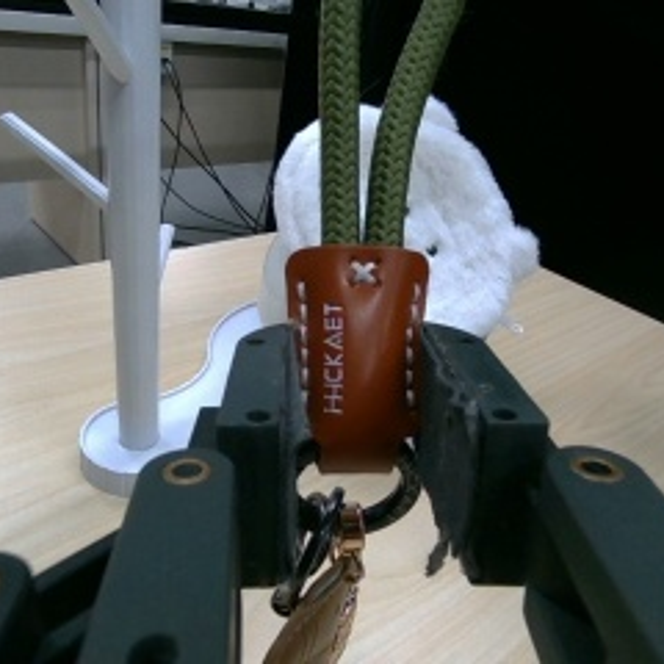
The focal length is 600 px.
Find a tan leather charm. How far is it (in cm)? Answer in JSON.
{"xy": [355, 283], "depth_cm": 9.8}
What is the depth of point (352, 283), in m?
0.10
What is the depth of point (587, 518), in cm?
6.2
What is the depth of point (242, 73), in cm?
165.4
